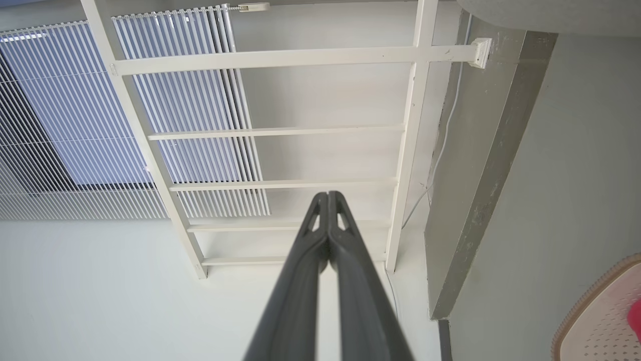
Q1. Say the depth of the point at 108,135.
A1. 1.037 metres from the camera.

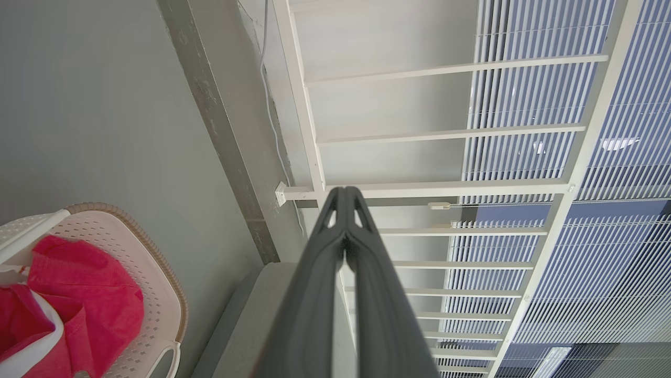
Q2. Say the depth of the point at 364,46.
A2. 0.890 metres from the camera.

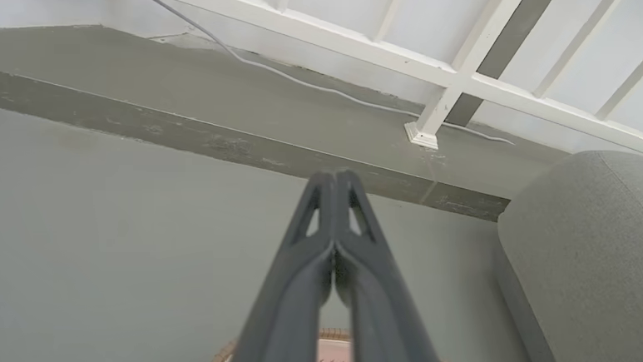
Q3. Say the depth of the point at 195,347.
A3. 0.517 metres from the camera.

